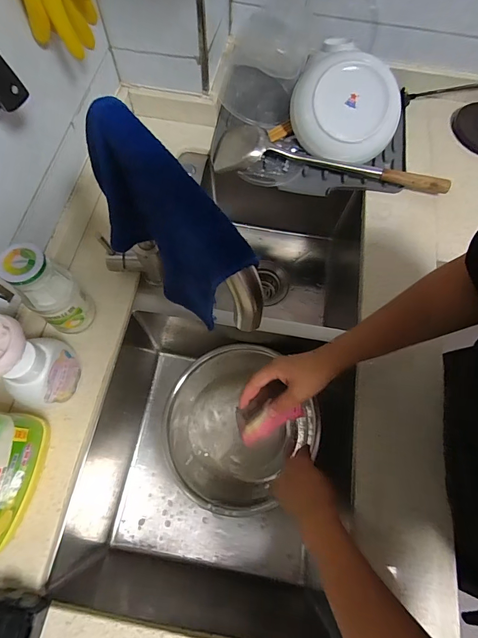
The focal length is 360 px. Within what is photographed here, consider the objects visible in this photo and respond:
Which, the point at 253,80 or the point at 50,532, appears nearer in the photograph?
the point at 50,532

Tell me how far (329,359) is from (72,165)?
48.2 cm

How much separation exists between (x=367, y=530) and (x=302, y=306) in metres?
0.43

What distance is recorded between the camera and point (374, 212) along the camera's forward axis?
627 mm

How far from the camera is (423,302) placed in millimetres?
423

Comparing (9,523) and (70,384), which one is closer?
(9,523)

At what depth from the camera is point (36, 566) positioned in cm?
43.1

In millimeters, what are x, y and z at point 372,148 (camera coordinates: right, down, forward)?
(237, -305, 620)

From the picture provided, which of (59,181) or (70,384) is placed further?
(59,181)

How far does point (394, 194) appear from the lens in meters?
0.64

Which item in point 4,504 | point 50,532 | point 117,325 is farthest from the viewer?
point 117,325

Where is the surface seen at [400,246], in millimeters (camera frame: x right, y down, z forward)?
(273, -126, 602)

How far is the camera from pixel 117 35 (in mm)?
556

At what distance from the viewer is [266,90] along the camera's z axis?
701 millimetres

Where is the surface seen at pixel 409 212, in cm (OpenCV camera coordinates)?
(30.4, -19.2, 63.0)

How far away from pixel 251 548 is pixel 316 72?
822 mm

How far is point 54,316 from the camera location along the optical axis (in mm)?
453

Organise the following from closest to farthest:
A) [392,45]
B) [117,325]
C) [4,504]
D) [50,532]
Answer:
1. [4,504]
2. [50,532]
3. [117,325]
4. [392,45]

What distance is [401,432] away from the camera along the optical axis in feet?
1.64

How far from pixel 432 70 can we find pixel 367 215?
0.36 metres

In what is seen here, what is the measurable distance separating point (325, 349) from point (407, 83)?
2.018 ft

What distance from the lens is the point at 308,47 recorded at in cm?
67.8

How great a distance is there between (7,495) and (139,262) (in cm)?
32.0
